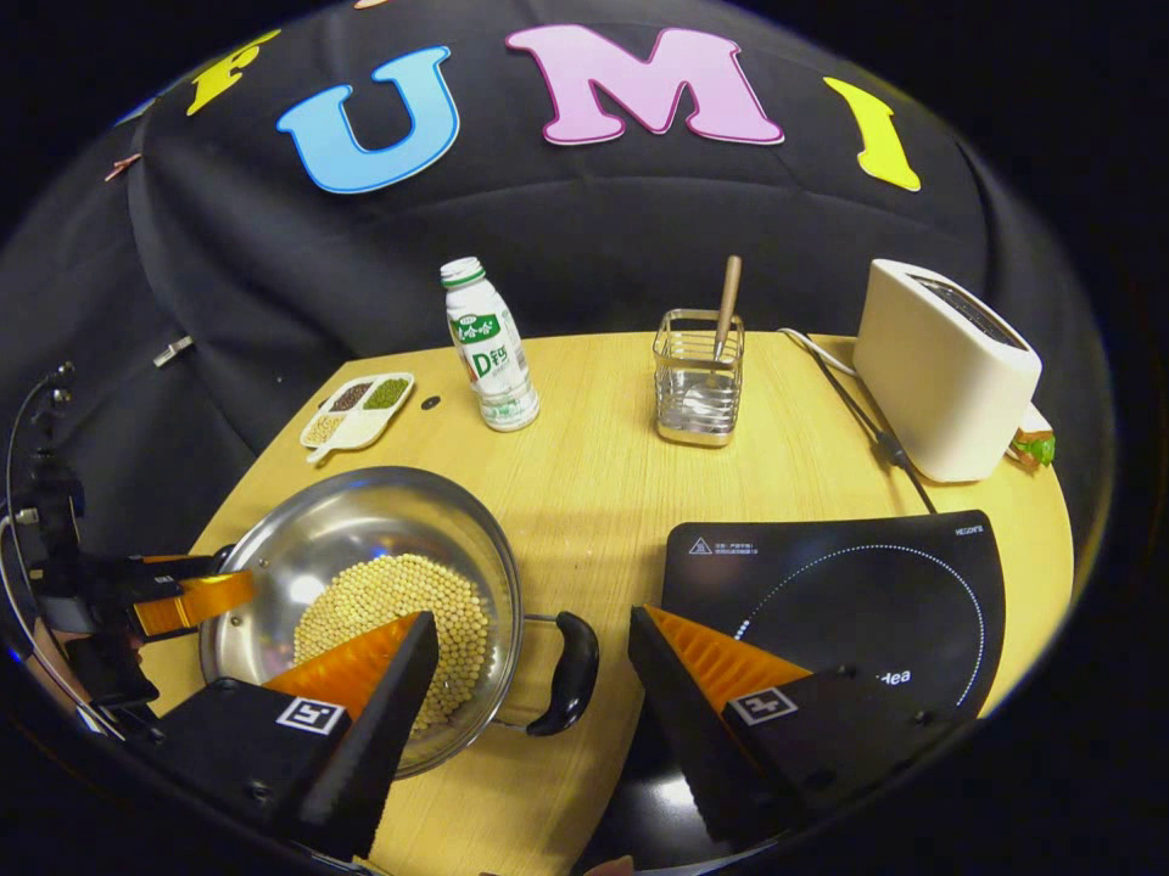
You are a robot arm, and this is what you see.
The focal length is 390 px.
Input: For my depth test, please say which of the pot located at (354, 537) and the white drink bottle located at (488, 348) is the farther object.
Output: white drink bottle
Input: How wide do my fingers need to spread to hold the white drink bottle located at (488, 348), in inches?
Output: 2.4
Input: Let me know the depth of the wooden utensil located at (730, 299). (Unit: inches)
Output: 12.5
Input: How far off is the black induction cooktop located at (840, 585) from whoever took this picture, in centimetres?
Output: 16.3
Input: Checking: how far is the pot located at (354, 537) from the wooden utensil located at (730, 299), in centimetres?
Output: 42.6
